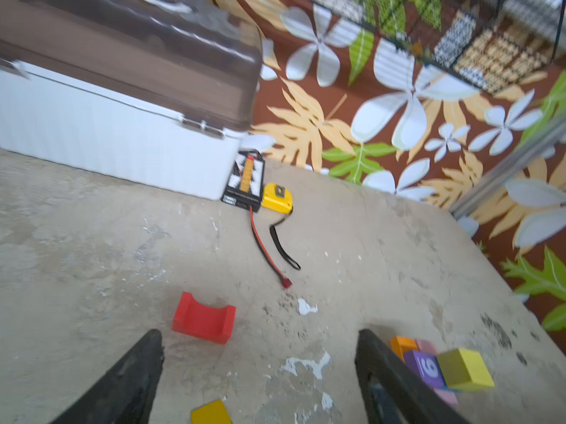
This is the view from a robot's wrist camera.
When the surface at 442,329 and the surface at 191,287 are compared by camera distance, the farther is the surface at 442,329.
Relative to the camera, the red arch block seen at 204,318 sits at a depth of 256 millimetres.
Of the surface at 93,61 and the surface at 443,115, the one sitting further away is the surface at 443,115.
